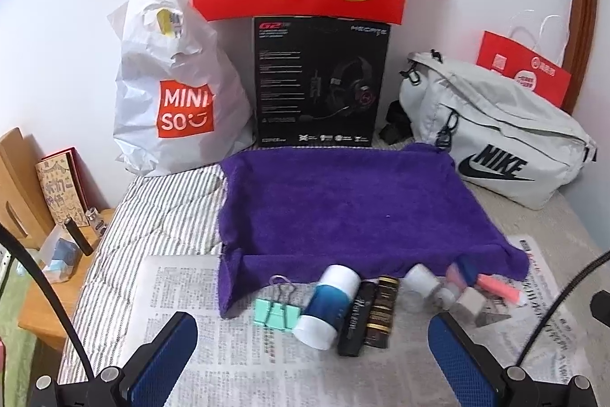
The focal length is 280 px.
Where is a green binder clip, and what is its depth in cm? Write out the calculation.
Location: (279, 315)
Endpoints: (262, 298), (299, 308)
Size in the image = √((299 − 262)² + (308 − 298)²) = 38 px
Real size ≈ 3.6 cm
Depth = focal length × real size ÷ size in the image = 280 × 3.6 ÷ 38 = 26.5 cm
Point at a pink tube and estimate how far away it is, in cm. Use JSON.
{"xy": [496, 287], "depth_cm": 27.3}
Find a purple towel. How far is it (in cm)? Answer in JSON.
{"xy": [299, 212], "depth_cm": 35.2}
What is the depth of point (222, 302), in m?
0.24
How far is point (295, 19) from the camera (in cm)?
30.8
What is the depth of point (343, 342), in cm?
23.3
